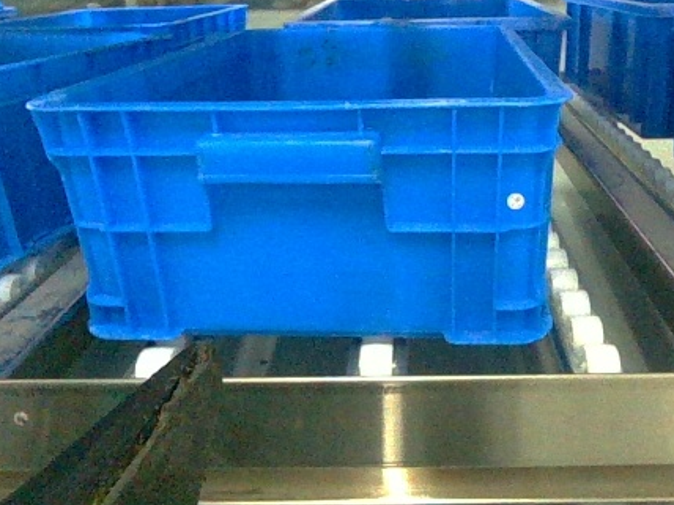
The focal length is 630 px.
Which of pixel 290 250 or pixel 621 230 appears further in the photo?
pixel 621 230

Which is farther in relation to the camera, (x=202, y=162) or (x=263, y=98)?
(x=263, y=98)

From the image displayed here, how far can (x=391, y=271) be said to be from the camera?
0.393 m

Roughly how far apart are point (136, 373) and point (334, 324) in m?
0.133

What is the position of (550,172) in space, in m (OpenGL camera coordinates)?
(0.129, 0.048, -0.367)

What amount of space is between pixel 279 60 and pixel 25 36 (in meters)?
0.342

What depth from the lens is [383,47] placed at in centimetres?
73.8

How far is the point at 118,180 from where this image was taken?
39.2cm

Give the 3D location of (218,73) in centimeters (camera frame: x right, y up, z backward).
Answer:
(-12.4, 19.0, -67.1)

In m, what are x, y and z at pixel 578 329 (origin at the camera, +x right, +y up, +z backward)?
(0.167, -0.054, -0.422)

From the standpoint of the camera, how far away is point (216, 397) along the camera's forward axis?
0.332ft

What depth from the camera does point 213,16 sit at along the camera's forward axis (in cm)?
98.8

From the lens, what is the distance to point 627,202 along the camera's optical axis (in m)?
0.573

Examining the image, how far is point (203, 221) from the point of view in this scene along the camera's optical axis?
39.6 cm

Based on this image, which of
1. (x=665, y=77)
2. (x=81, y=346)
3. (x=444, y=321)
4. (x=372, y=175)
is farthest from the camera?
(x=665, y=77)

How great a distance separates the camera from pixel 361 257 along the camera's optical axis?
1.280 feet

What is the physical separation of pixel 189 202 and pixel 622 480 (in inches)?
12.35

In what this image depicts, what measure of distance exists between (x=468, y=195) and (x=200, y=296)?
0.185m

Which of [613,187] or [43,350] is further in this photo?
[613,187]

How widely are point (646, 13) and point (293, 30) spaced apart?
1.474ft

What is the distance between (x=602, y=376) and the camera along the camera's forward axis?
340mm

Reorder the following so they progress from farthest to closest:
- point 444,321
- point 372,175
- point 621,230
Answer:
point 621,230 > point 444,321 > point 372,175

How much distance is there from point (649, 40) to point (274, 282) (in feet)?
2.082
